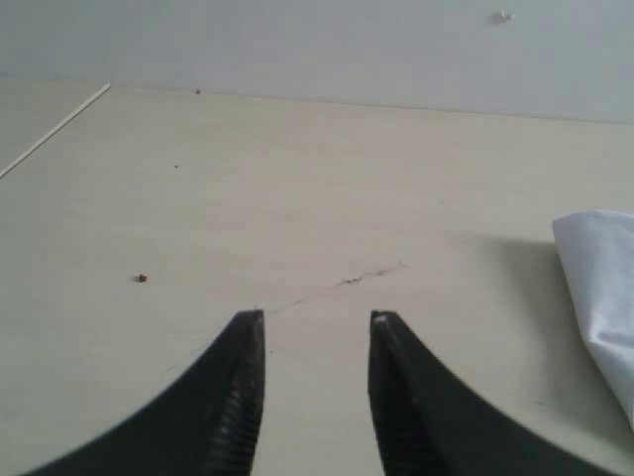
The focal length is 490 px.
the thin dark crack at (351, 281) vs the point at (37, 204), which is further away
The point at (37, 204)
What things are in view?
Tabletop, white item at right, small red bit, dark gripper fingers
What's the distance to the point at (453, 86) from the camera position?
0.641 metres
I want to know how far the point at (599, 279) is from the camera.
0.357 metres
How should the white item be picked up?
Gently, pinching an edge
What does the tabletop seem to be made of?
It looks like pale wood or plywood with a few dark marks.
